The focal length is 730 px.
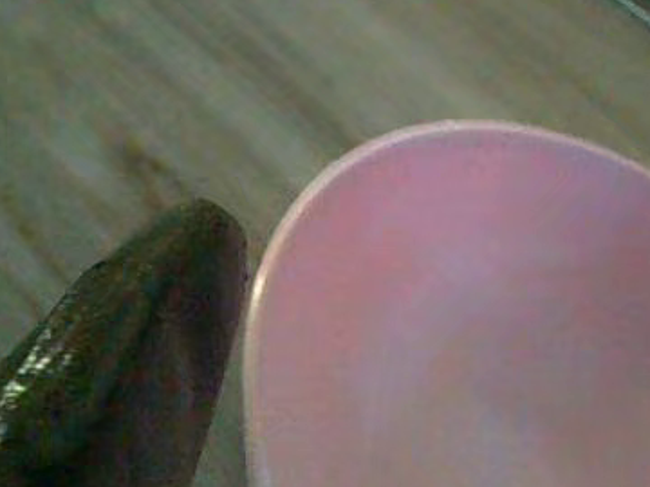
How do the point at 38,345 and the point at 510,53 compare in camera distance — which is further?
the point at 510,53

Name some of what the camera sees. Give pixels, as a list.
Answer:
- pink bowl [522, 368]

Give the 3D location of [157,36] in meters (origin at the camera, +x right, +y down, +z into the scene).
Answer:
(-0.050, -0.063, 0.225)

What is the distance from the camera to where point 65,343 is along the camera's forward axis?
0.07 meters

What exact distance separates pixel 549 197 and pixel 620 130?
14.3 cm

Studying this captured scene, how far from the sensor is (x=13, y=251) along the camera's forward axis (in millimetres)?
170

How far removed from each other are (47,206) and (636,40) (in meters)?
0.27

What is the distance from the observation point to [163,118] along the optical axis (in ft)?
0.68

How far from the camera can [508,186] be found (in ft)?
0.50

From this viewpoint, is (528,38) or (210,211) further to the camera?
(528,38)

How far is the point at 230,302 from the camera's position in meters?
0.10

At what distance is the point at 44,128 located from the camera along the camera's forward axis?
193mm

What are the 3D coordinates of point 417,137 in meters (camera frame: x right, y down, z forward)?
(0.018, -0.021, 0.141)

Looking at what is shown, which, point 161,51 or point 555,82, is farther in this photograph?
point 555,82

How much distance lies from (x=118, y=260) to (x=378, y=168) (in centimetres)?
6.7

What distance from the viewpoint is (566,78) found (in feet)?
0.94

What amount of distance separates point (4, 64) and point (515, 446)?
16.2cm

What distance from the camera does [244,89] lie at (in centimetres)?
22.3
